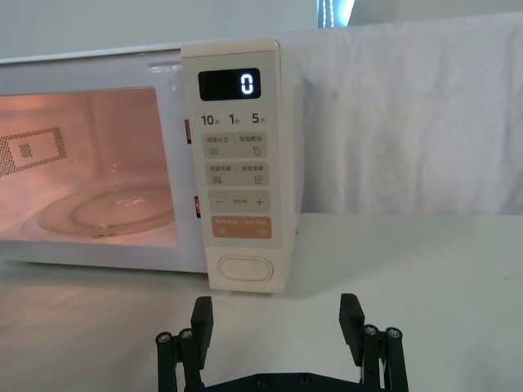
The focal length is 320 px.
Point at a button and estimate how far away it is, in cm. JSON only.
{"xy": [243, 268], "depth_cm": 32.4}
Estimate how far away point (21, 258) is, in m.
0.383
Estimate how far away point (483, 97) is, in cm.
52.5
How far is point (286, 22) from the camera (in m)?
0.736
